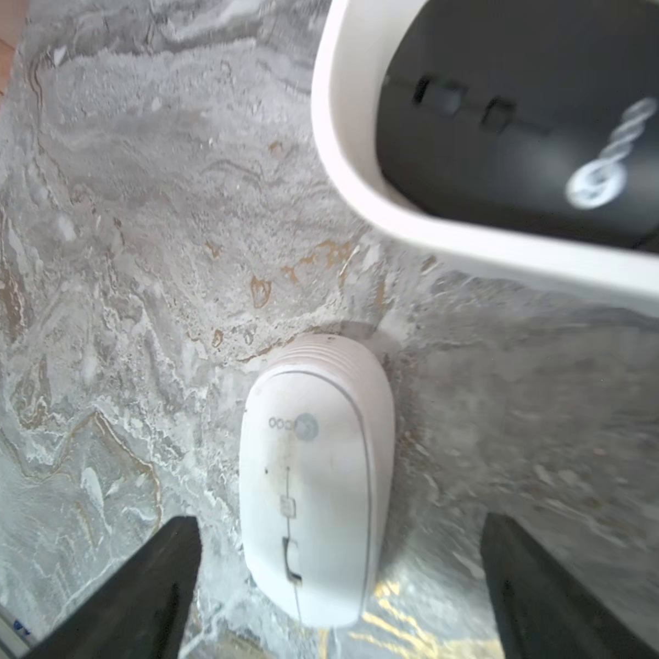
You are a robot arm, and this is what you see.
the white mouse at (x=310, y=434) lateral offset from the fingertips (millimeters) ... left: 13
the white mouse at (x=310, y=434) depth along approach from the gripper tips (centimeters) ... 3.7
